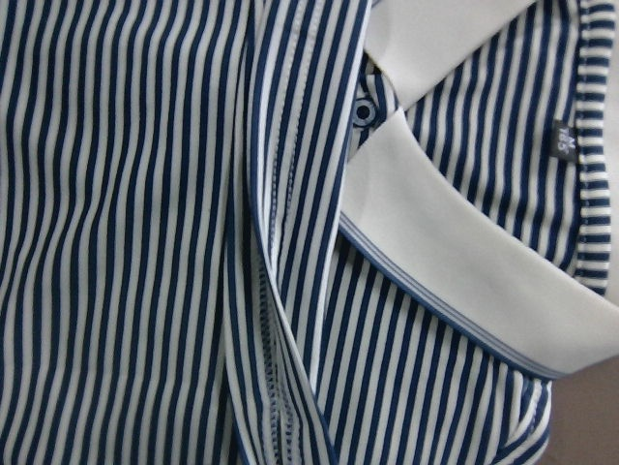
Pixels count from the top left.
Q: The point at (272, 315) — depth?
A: Around 0.170 m
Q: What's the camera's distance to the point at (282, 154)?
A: Around 0.165 m
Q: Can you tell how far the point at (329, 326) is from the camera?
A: Around 0.172 m
